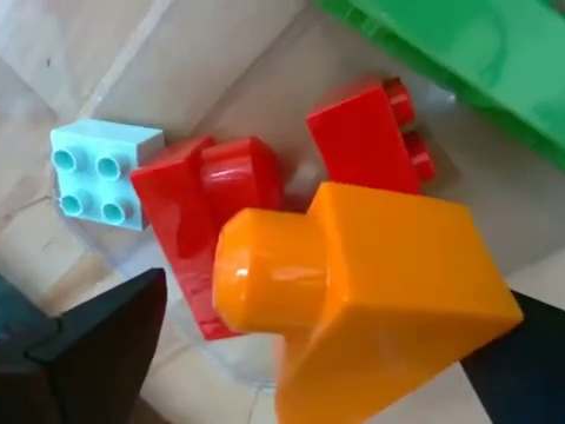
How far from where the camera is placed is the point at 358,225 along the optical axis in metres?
0.077

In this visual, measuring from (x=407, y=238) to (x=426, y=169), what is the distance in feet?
0.109

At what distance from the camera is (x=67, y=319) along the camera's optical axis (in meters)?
0.072

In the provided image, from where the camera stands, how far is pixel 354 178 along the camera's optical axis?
10.3cm

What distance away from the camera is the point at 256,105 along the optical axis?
0.129m

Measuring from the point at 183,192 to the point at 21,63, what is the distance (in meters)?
0.091

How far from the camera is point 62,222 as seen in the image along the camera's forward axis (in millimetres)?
169

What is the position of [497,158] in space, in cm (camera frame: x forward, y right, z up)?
(12.0, 6.7, 1.7)

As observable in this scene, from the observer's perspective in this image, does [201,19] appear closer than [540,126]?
No

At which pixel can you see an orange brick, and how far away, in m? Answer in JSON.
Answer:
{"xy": [420, 318], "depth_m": 0.069}

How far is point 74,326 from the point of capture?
0.069 metres

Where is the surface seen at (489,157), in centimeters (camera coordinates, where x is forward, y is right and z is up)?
(12.1, 6.4, 1.7)

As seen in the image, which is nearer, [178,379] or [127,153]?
[127,153]

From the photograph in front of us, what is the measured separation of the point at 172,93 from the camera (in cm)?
13.3

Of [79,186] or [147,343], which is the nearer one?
[147,343]

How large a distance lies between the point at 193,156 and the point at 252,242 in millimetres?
48

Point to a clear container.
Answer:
(198, 77)

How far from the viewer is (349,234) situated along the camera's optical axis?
0.075 metres

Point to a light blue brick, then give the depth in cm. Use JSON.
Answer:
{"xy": [101, 171], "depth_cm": 12.2}

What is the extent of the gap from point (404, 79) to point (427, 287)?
0.233 feet
